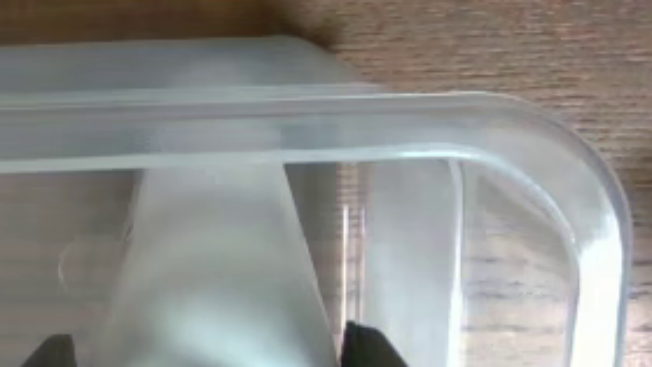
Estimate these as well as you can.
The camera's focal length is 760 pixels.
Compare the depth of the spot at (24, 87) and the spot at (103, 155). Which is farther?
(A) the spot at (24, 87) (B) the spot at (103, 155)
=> A
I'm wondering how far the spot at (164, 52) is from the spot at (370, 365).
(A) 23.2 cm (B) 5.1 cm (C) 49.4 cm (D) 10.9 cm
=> D
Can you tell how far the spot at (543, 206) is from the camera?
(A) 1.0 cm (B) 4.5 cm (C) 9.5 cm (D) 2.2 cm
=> C
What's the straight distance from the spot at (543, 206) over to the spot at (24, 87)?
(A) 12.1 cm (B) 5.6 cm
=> A
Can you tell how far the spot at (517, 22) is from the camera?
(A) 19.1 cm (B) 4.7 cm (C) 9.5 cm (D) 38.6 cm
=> A
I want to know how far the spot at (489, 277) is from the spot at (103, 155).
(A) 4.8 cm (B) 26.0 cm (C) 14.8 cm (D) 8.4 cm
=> C
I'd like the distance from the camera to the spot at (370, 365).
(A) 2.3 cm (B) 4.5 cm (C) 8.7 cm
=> C
